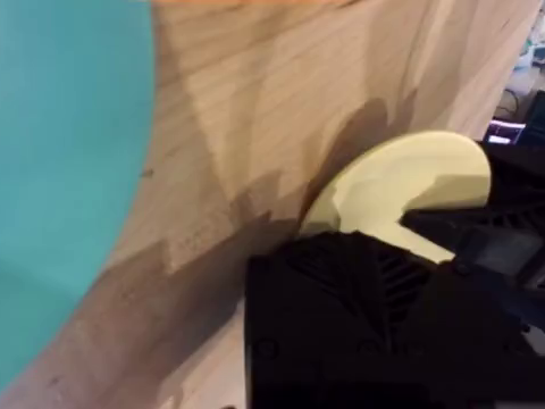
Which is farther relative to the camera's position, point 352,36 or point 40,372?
point 352,36

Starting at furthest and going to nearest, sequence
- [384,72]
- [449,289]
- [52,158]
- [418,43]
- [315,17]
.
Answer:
[418,43] > [384,72] > [449,289] > [315,17] > [52,158]

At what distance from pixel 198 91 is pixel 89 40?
0.038m

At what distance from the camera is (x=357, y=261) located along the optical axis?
0.567ft

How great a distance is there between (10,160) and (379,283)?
0.137 m

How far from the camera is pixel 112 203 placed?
7.7 cm

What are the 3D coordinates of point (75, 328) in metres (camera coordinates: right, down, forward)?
(-0.047, 0.030, 0.095)

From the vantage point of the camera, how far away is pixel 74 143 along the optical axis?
0.219 feet

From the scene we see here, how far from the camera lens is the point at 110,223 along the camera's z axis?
0.079m

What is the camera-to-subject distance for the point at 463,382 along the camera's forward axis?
4.19 inches

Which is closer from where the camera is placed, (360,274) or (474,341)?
(474,341)

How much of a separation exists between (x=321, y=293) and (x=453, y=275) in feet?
0.175

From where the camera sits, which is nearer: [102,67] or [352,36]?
[102,67]

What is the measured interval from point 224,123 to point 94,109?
49 mm

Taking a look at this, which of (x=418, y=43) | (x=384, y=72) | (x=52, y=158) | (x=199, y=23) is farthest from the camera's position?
(x=418, y=43)

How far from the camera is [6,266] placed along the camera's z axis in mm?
65

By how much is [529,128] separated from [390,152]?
2175 mm

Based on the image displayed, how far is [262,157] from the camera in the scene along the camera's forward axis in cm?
14.0

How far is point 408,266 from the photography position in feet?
0.564

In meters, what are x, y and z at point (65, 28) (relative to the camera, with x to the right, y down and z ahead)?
(-0.030, -0.026, 0.059)

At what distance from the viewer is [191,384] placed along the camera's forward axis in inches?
6.62

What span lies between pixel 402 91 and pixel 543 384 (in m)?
0.178

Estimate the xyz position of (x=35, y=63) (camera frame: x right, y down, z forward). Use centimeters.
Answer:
(-3.4, -2.1, 5.7)
